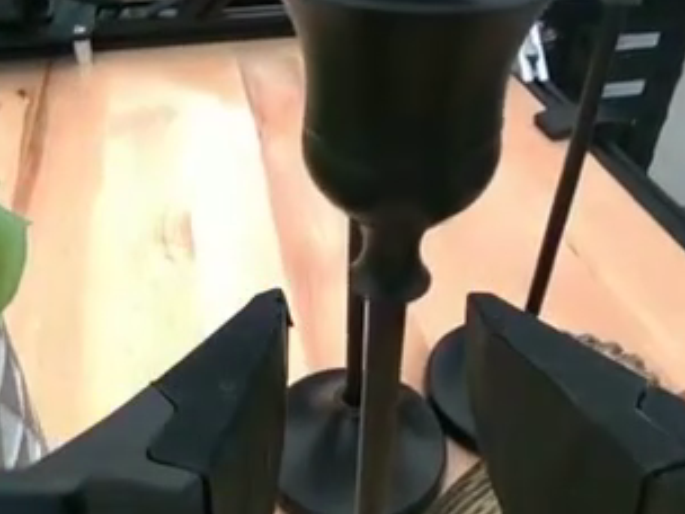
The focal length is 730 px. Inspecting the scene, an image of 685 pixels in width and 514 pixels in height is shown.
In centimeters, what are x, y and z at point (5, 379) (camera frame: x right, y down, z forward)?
(-7.2, 2.6, 15.5)

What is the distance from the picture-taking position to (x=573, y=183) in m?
0.234

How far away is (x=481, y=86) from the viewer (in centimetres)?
8.6

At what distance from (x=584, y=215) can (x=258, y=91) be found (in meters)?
0.233

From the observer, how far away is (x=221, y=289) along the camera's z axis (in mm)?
342

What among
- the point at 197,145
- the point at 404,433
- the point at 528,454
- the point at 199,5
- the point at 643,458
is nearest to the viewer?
the point at 643,458

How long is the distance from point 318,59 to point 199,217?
307mm

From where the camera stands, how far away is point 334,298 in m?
0.339

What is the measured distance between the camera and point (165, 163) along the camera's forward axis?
425 mm

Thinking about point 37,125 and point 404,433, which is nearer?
point 404,433

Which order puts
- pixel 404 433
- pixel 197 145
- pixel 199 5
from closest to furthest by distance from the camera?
pixel 404 433 < pixel 197 145 < pixel 199 5

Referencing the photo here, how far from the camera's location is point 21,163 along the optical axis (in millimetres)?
420

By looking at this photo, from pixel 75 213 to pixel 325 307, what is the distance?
0.496 ft

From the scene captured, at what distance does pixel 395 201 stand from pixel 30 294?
0.932ft

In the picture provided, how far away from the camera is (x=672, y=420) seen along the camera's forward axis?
69 mm

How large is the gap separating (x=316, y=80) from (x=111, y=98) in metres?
0.435

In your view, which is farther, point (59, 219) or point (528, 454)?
point (59, 219)

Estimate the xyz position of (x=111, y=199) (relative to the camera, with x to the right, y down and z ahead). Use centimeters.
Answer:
(-12.7, -3.2, 39.5)

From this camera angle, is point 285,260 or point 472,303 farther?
point 285,260

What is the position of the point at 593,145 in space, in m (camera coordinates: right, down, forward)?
(0.157, -0.071, 0.459)

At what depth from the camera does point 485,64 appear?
0.084 m

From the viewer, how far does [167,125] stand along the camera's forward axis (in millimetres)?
458

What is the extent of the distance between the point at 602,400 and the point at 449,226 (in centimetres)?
31.6
